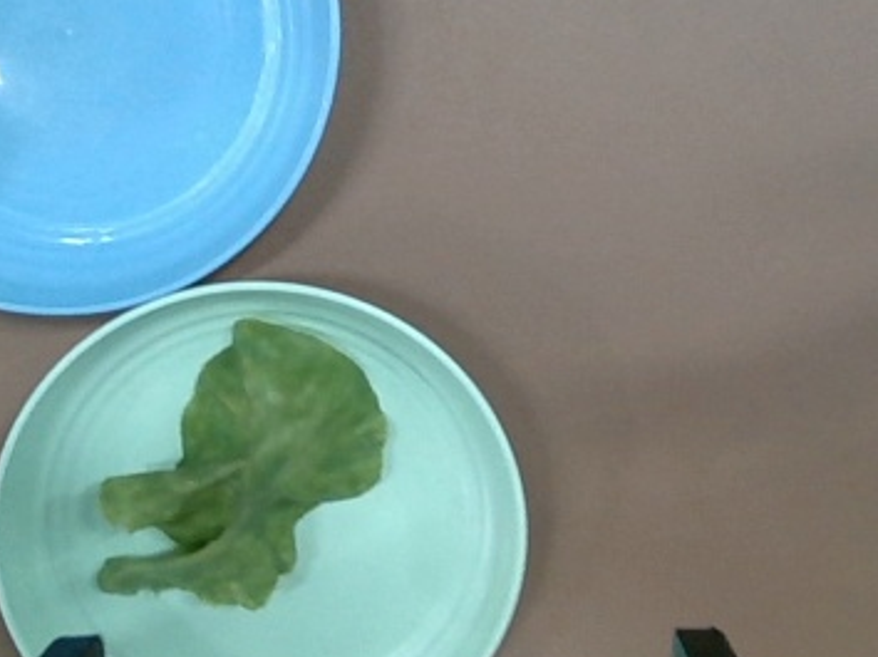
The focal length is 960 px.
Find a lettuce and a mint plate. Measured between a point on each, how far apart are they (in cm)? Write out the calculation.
Lettuce: at (249, 469), depth ≈ 33.5 cm
Mint plate: at (405, 640), depth ≈ 38.5 cm
Difference in the image plane ≈ 9.4 cm
Depth difference = 38.5 − 33.5 = 5.0 cm
Total distance = √(difference in the image plane² + depth difference²) = √(9.4² + 5.0²) = 10.6 cm
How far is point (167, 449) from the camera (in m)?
0.370
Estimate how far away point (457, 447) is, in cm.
36.9
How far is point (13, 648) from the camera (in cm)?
38.4
